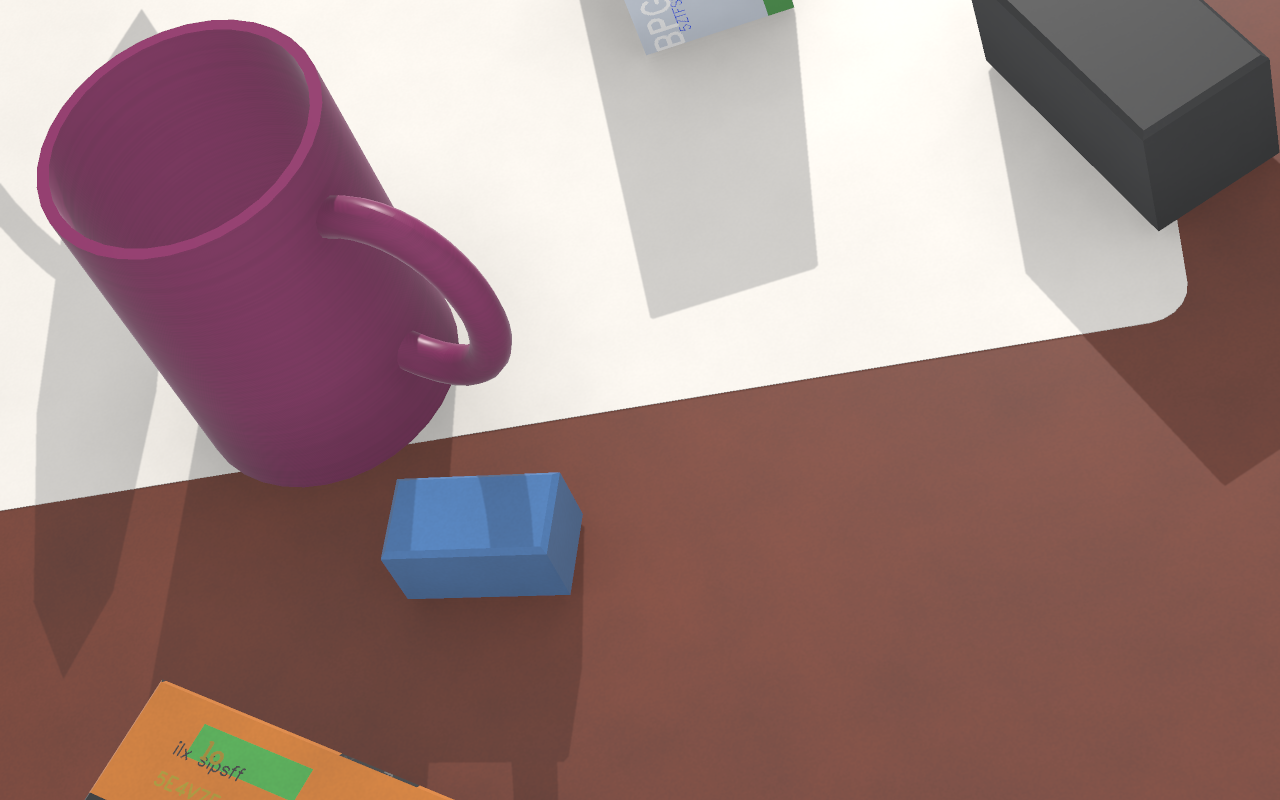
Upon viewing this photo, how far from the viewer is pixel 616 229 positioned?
25.97 inches

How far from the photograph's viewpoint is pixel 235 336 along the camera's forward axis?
23.14 inches

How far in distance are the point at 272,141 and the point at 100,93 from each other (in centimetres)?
4.8

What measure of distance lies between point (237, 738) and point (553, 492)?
111 mm

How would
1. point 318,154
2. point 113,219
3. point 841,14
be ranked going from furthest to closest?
point 841,14 > point 113,219 > point 318,154

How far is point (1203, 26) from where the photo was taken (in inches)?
23.50

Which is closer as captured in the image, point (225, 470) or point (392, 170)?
point (225, 470)

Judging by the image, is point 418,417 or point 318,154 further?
point 418,417

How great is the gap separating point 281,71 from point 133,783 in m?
0.180

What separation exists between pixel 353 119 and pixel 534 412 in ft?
0.399

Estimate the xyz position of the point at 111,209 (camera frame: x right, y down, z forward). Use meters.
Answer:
(-0.127, -0.046, 0.617)

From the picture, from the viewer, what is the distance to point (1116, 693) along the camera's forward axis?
21.63 inches

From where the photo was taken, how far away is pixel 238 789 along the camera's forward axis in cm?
50.5

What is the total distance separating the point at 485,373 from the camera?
603 millimetres

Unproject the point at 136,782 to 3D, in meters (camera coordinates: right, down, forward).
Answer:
(-0.101, 0.077, 0.512)

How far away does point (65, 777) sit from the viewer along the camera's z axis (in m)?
0.611

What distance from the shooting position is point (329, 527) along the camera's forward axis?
63.1cm
